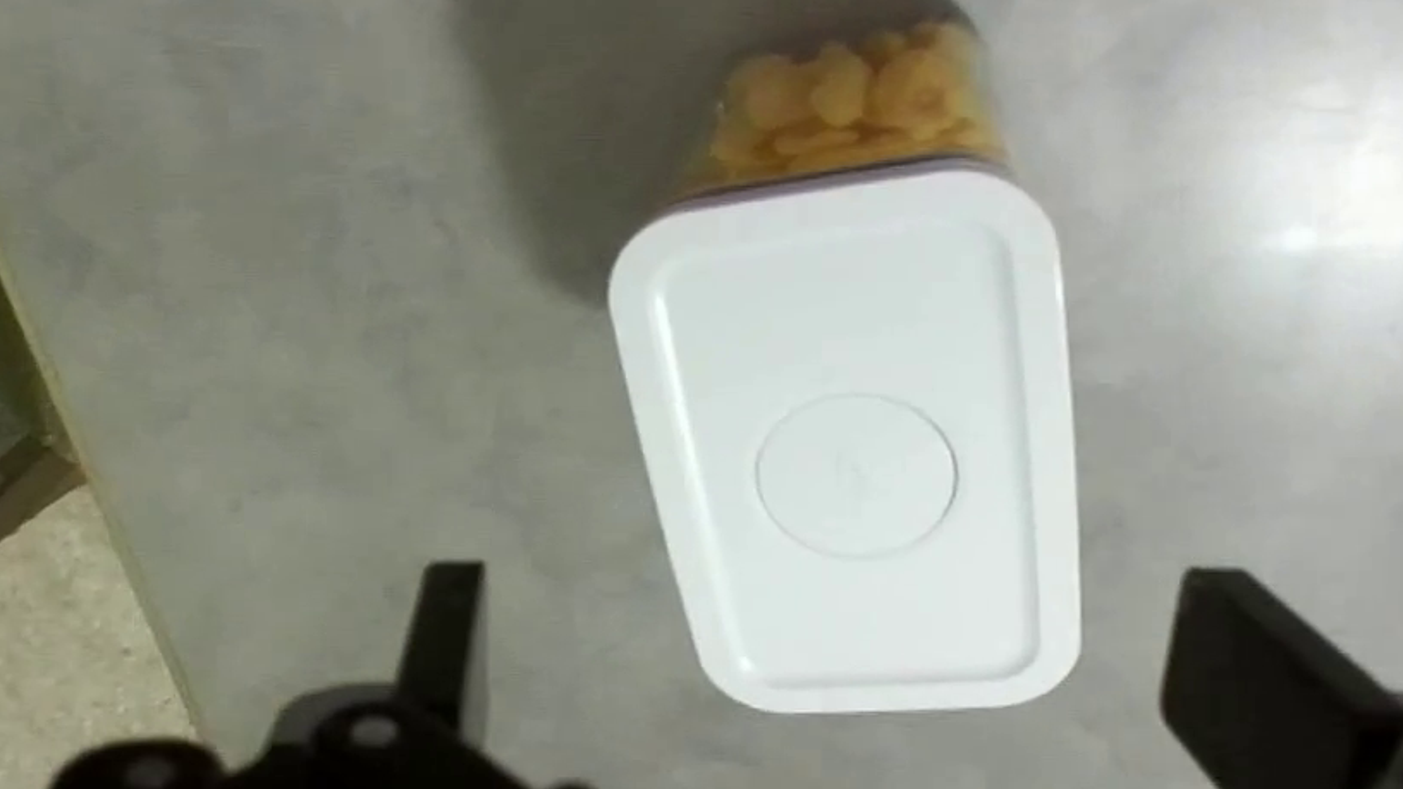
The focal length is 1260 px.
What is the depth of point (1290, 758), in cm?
13.4
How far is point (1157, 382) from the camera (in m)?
0.471
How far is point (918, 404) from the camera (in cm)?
31.2
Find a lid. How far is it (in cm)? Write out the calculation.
Position in the image: (877, 623)
Opposite edges: (645, 461), (1072, 429)
Span in pixels = sqrt((1072 - 645)^2 + (461 - 429)^2) = 428 px
Actual span ≈ 10.7 cm
Distance = focal length * actual span / span in pixels = 1260 * 10.7 / 428 = 31.5 cm
